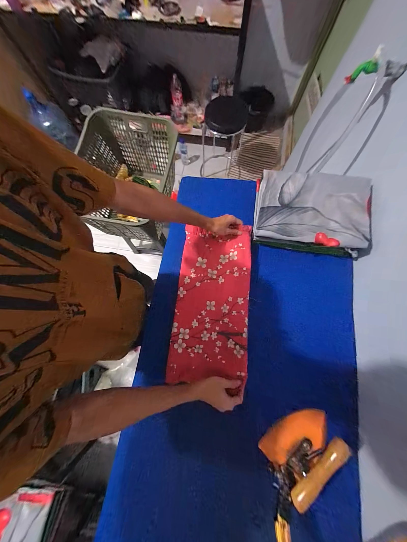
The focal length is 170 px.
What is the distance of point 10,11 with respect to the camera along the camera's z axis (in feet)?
3.357

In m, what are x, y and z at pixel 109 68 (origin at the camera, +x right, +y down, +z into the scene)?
(-0.738, -1.594, 1.358)

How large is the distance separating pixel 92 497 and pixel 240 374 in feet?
3.892

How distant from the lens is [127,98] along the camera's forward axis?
157.1 centimetres

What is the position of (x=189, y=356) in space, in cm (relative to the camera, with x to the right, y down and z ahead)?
(-4.2, 26.1, 52.5)

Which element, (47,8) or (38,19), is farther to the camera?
(38,19)

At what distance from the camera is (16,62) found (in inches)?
47.37

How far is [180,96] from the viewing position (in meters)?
1.395

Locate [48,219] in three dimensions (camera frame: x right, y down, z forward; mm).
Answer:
(-215, -72, 239)

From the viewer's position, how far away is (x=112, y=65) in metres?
1.349

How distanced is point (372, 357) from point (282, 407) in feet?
1.055

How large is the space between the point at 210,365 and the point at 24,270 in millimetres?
476

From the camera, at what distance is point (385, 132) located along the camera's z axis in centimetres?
87.7

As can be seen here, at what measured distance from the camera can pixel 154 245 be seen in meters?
1.311

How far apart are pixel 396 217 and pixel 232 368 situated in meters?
1.566

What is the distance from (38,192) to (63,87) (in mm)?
1943

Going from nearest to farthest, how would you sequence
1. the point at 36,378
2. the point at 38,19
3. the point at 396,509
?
the point at 36,378 < the point at 396,509 < the point at 38,19

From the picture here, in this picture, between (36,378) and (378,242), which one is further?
(378,242)

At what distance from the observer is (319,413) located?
0.482 meters

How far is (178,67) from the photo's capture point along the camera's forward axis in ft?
4.040

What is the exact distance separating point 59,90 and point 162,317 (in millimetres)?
2004

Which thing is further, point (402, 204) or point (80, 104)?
point (80, 104)

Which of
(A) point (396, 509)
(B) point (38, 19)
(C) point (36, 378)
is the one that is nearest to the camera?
(C) point (36, 378)
